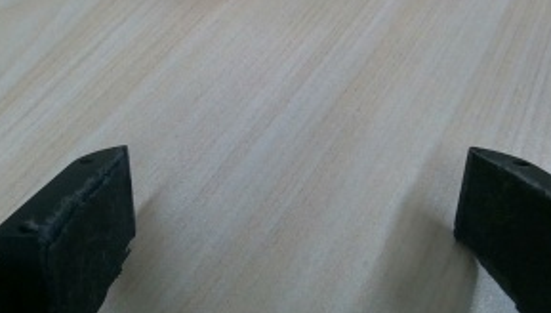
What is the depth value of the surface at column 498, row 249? about 3.2 in
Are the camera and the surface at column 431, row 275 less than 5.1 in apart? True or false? true
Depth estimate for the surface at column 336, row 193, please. about 4.4 in
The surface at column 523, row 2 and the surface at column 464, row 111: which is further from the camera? the surface at column 523, row 2
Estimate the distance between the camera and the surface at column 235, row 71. about 5.0 in
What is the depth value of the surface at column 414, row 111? about 4.8 in
